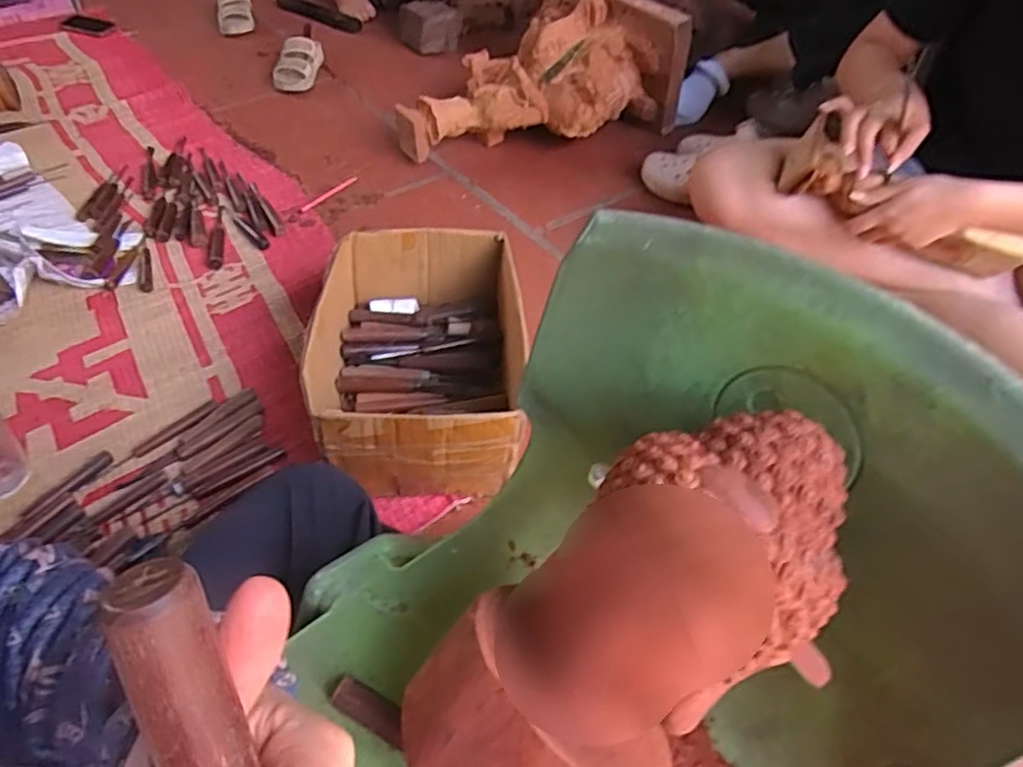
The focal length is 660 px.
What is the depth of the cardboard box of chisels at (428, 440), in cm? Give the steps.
Endpoints: (413, 227), (413, 495)
Physical size ≈ 34.9 cm
Apparent size = 495 - 227 = 268 px
Distance = focal length * physical size / apparent size = 660 * 34.9 / 268 = 85.9 cm
